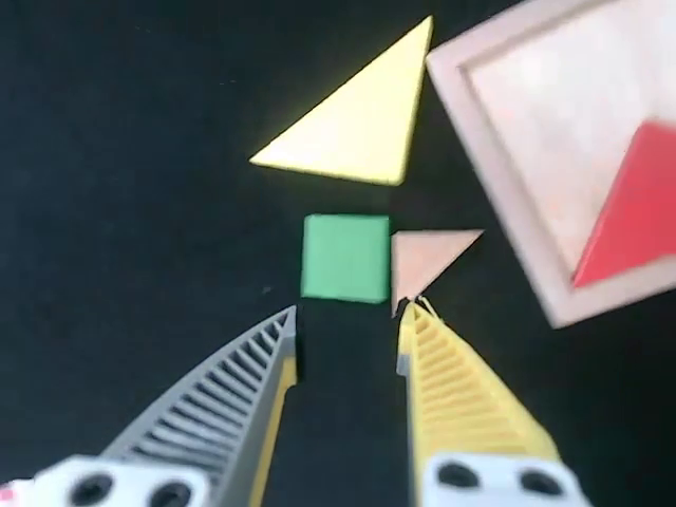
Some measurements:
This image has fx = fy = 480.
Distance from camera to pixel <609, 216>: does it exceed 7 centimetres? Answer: yep
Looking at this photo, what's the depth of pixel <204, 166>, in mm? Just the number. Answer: 230
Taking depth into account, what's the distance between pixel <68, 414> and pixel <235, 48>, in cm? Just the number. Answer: 20.8
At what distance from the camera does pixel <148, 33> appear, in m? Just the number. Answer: 0.238
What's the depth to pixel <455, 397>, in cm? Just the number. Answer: 9.6
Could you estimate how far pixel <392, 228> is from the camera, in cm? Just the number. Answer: 20.4
